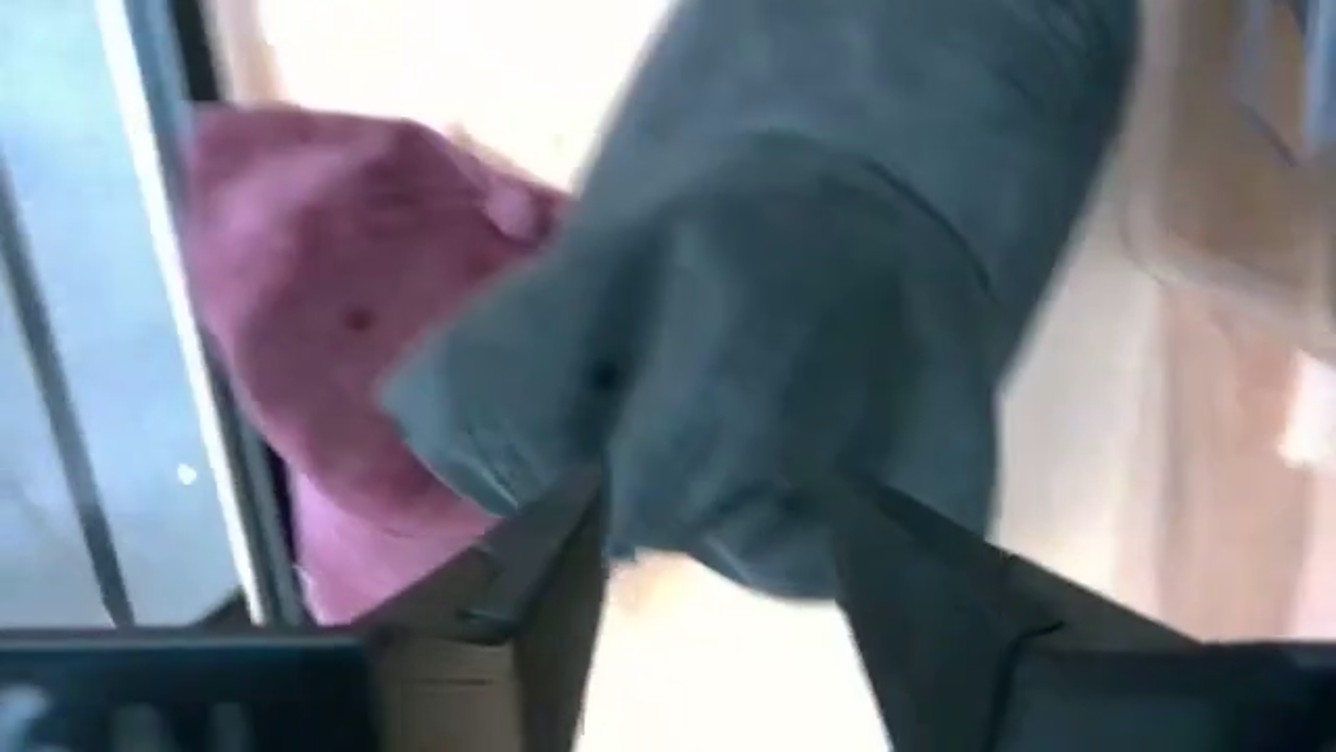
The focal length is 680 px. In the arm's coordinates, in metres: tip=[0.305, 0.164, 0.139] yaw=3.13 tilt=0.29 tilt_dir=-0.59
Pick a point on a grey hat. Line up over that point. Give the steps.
Grey hat: pixel (838, 314)
Going straight down, the gripper lands at: (773, 418)
Gap right in the image: about 0.014 m
Gap up in the image: about 0.025 m
Image right, in the arm's axes = (cos(yaw), sin(yaw)) = (cos(3.13), sin(3.13)) = (-1.000, 0.012)
Image up, in the arm's axes = (-sin(yaw), cos(yaw)) = (-0.012, -1.000)
Move = gap right * image right + gap up * image up = 0.014 * (-1.000, 0.012) + 0.025 * (-0.012, -1.000) = (-0.014, -0.025) m
New position = tip + move = (0.305, 0.164) + (-0.014, -0.025) = (0.291, 0.139) m
Length of the move = sqrt((-0.014)^2 + (-0.025)^2) = 0.029 m
Lined up to begin with (within 0.02 m)? 0.029 >= 0.02, so no
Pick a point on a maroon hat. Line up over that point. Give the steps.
Maroon hat: pixel (332, 314)
Going straight down, the gripper lands at: (773, 418)
Gap right in the image: about -0.149 m
Gap up in the image: about 0.019 m
Image right, in the arm's axes = (cos(yaw), sin(yaw)) = (cos(3.13), sin(3.13)) = (-1.000, 0.012)
Image up, in the arm's axes = (-sin(yaw), cos(yaw)) = (-0.012, -1.000)
Move = gap right * image right + gap up * image up = -0.149 * (-1.000, 0.012) + 0.019 * (-0.012, -1.000) = (0.149, -0.021) m
New position = tip + move = (0.305, 0.164) + (0.149, -0.021) = (0.454, 0.143) m
Length of the move = sqrt(0.149^2 + (-0.021)^2) = 0.150 m
Lined up to begin with (within 0.02 m)? 0.150 >= 0.02, so no
